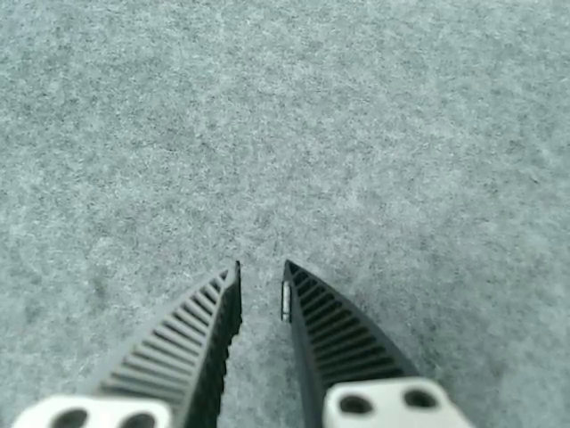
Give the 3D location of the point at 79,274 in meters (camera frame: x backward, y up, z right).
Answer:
(-0.171, -0.025, -0.086)

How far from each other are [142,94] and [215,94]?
1.44 inches

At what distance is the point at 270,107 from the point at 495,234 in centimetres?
12.4

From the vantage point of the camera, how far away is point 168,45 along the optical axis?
21.7 cm

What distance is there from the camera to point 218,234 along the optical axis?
0.592 feet

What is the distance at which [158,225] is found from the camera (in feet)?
0.587

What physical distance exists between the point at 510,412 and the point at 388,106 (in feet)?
0.482

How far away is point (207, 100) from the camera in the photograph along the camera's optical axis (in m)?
0.206

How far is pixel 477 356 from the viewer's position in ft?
0.534

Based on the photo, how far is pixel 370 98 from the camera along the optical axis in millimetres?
211

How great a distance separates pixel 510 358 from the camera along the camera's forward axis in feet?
0.535

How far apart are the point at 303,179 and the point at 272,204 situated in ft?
0.064

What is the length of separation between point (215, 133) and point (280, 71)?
5.0 cm

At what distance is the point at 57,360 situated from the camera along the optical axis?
15.8 centimetres

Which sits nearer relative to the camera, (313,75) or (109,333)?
(109,333)

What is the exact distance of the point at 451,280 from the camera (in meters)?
0.177

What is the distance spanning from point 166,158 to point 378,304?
0.118 m

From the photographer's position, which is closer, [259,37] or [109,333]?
[109,333]

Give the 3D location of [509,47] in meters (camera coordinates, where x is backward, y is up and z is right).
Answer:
(-0.235, 0.098, 0.133)

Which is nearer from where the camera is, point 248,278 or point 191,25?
point 248,278

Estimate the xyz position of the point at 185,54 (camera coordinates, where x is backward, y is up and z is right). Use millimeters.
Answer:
(-216, 85, -52)
